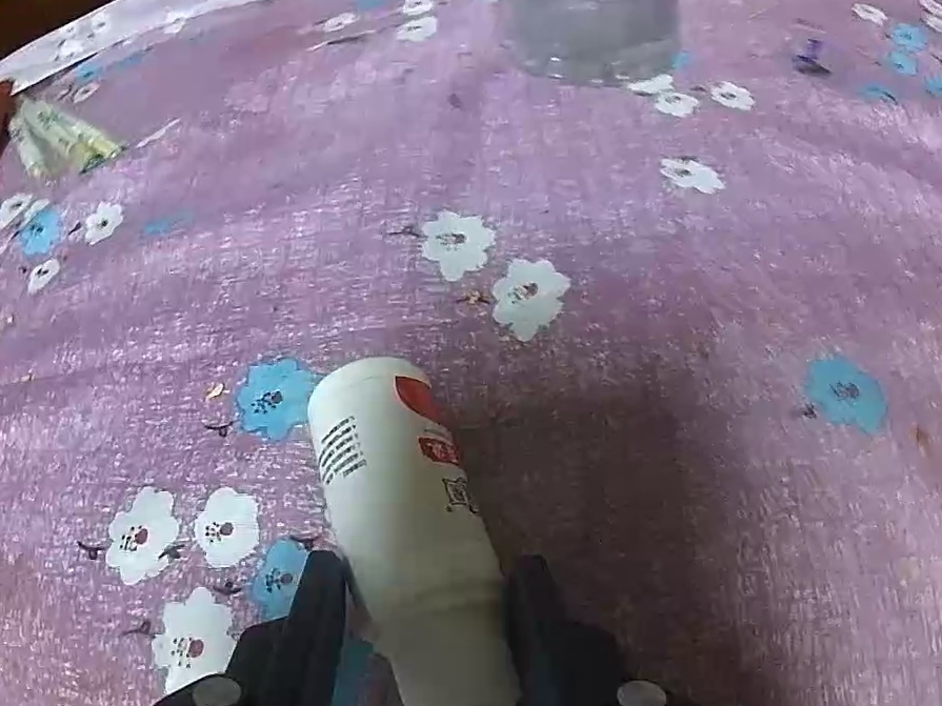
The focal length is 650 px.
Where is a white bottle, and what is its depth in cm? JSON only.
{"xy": [405, 520], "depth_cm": 11.9}
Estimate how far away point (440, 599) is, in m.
0.110
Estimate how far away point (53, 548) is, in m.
0.160
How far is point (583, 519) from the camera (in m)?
0.138
